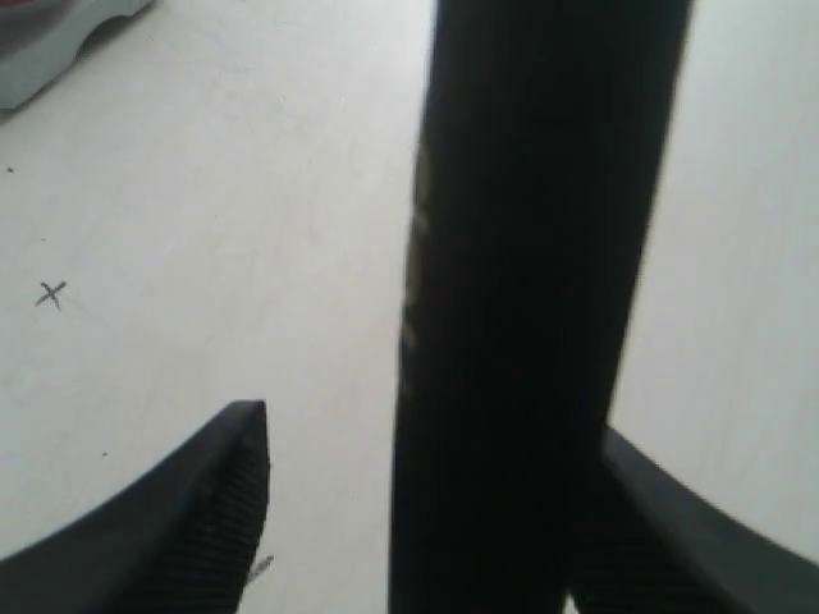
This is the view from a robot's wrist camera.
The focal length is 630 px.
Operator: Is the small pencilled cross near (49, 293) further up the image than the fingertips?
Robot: yes
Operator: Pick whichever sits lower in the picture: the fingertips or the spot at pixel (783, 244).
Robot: the fingertips
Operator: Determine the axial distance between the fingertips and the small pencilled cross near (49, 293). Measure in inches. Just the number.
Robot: 3.1
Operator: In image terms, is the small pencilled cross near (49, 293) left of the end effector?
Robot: yes
